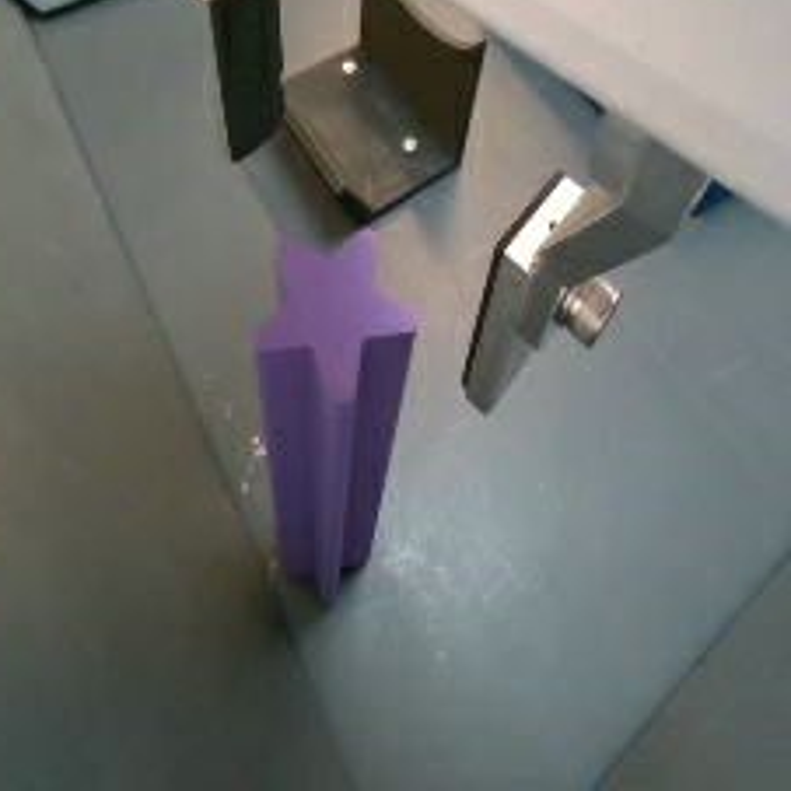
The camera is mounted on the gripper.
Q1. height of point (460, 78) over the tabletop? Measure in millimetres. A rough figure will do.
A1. 51 millimetres.

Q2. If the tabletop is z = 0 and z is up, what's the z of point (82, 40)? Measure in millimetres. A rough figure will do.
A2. 0 millimetres.

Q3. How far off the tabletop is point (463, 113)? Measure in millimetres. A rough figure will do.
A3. 35 millimetres.

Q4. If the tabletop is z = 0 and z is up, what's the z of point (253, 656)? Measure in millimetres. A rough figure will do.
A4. 26 millimetres.

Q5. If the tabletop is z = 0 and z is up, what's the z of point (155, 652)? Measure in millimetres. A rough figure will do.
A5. 56 millimetres.

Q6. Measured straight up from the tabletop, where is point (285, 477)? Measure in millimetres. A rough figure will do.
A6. 90 millimetres.

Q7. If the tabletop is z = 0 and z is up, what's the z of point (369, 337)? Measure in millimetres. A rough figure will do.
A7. 149 millimetres.

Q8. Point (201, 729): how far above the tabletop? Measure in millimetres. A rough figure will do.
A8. 50 millimetres.

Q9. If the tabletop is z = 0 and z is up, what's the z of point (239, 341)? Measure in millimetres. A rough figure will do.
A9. 0 millimetres.

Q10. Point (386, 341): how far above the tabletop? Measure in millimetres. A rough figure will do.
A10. 146 millimetres.

